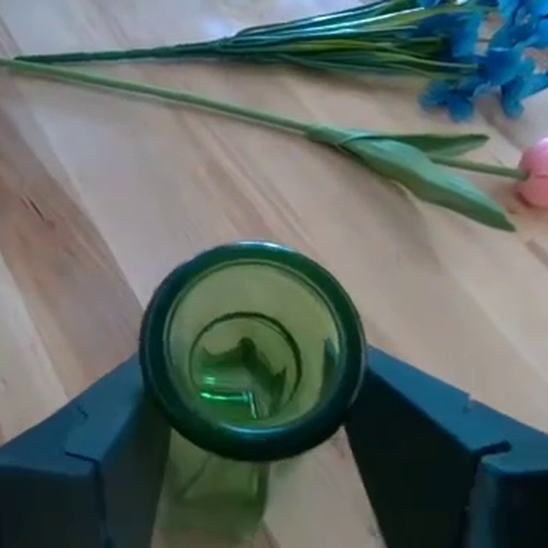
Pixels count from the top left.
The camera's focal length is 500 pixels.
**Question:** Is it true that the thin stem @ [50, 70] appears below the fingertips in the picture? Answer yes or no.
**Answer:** No.

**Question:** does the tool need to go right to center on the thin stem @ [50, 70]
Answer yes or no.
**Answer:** No.

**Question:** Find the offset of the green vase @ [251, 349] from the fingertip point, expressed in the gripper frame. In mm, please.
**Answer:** Left by 2 mm, up by 1 mm, forward by 3 mm.

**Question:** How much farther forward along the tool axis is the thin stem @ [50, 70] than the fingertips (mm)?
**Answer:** 204 mm.

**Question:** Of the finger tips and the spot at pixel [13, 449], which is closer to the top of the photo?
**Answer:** The finger tips.

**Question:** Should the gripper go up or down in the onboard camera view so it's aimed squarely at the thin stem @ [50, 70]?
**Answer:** Up.

